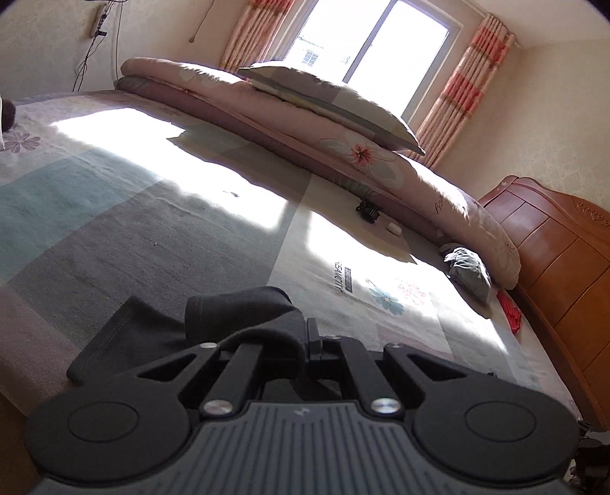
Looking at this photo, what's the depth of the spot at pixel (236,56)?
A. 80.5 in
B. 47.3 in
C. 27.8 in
A
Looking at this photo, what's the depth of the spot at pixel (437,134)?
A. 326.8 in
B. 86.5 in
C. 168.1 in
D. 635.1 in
B
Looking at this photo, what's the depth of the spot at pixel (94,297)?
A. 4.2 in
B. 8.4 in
B
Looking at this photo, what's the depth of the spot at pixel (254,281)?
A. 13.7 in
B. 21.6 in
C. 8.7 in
A
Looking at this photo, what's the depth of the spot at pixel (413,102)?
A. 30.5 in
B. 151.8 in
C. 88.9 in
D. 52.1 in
C
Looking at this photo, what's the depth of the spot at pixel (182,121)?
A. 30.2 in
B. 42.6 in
A
